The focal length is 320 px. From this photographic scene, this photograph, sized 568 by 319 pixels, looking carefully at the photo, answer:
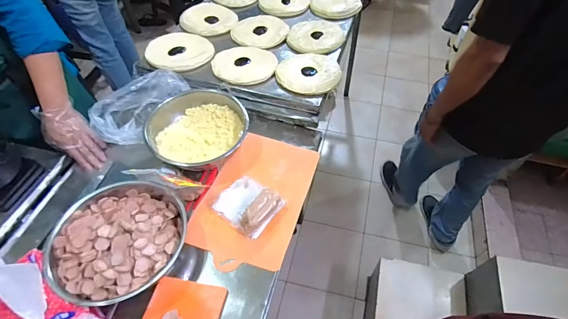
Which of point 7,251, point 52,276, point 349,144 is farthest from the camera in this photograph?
point 349,144

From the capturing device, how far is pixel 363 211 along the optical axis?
1.530 m

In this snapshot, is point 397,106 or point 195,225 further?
point 397,106

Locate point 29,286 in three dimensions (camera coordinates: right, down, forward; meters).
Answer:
(-0.406, 0.205, 0.546)

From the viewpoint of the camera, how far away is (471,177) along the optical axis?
112.4 centimetres

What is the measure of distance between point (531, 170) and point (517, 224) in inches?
13.27

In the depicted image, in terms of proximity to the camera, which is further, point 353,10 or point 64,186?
point 353,10

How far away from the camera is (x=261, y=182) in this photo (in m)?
0.832

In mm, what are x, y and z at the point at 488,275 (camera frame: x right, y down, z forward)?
(636, 361, 927)

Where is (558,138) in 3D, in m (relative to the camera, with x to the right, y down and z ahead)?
(1.313, -0.101, 1.397)

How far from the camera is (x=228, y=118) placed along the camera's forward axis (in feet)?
3.004

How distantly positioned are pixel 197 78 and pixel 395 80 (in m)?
1.386

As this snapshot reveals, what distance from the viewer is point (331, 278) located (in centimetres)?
135.5

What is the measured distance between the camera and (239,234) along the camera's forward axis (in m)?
0.748

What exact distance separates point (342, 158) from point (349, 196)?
0.881 feet

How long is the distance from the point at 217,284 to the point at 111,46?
55.91 inches

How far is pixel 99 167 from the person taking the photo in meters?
0.858

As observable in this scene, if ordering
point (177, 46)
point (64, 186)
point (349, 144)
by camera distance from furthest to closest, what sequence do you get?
1. point (349, 144)
2. point (177, 46)
3. point (64, 186)

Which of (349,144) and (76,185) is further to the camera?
(349,144)

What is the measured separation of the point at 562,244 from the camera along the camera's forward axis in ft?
4.446

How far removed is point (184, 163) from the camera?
81.9cm

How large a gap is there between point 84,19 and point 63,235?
1196mm

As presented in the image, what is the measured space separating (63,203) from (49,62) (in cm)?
35.4
